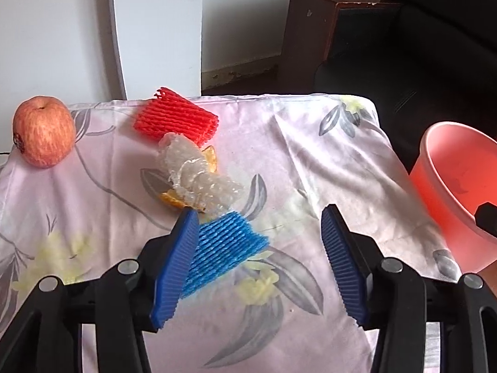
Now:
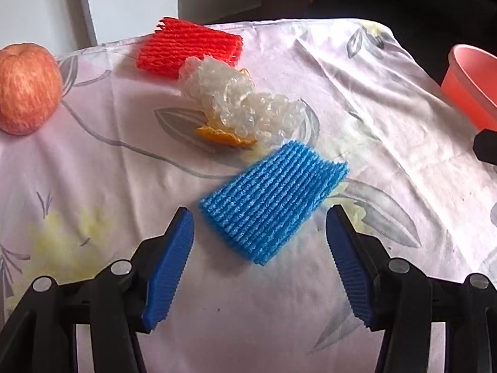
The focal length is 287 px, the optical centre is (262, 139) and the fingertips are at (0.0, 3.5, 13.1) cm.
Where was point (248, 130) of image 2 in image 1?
[195, 201]
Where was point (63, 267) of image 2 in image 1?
[57, 271]
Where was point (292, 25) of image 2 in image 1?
[271, 102]
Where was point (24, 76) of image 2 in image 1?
[45, 127]
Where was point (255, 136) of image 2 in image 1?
[200, 206]
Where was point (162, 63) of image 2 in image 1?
[152, 129]
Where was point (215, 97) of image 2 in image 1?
[171, 175]
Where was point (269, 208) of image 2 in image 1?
[197, 261]
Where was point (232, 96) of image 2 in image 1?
[187, 173]
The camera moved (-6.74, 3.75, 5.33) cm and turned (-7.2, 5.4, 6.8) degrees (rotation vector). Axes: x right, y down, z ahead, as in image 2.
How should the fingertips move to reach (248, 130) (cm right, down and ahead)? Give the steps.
Match in image 1: (195, 201)
Lens distortion: small
Corrected for the turn = (195, 201) rotated by (7.2, -5.4, -6.8) degrees = (173, 174)
Parallax in x = 173 − 248 = -75 px
Pixels from centre = 173 − 262 = -89 px
Depth = (focal length × move right − pixels from centre × move ahead) ÷ parallax = (287 × (-6.74) − (-89) × 5.33) ÷ (-75) = (-1934.38 − (-474.37)) ÷ (-75) = -1460.01 ÷ (-75) = 19.5 cm
Right of the camera = (x − centre x) × depth ÷ focal length = (248 − 262) × 19.5 ÷ 287 = -1.0 cm
Down from the camera = (y − centre y) × depth ÷ focal length = (130 − 139) × 19.5 ÷ 287 = -0.6 cm
From the fingertips = (right, down, depth) − fingertips = (-1.0, -0.6, 19.5) − (0.0, 3.5, 13.1) = (-1.0, -4.1, 6.4) cm
Is that point where the fingertips would close? no
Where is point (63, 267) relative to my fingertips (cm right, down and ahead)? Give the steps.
Match in image 1: (57, 271)
Lens distortion: too large to triangulate
Estimated depth ≈ 13.2 cm
Right of the camera ≈ -12.2 cm
Down from the camera ≈ 7.9 cm
From the fingertips = (right, down, depth) − fingertips = (-12.2, 7.9, 13.2) − (0.0, 3.5, 13.1) = (-12.2, 4.4, 0.1) cm
Is that point where the fingertips would close? no
